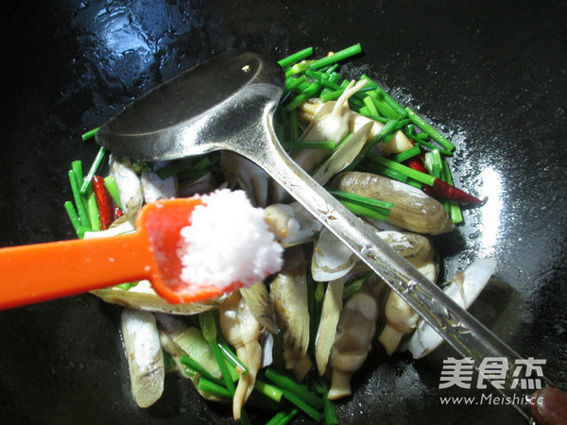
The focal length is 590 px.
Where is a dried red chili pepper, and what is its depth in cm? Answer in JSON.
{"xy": [443, 187], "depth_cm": 31.3}
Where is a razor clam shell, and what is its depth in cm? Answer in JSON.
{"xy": [152, 300], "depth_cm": 29.2}
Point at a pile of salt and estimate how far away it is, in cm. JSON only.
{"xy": [228, 243], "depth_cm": 20.1}
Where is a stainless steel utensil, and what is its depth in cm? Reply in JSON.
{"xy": [248, 130], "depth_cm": 28.2}
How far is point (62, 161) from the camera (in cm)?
34.2
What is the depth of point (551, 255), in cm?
28.6
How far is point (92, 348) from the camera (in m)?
0.32
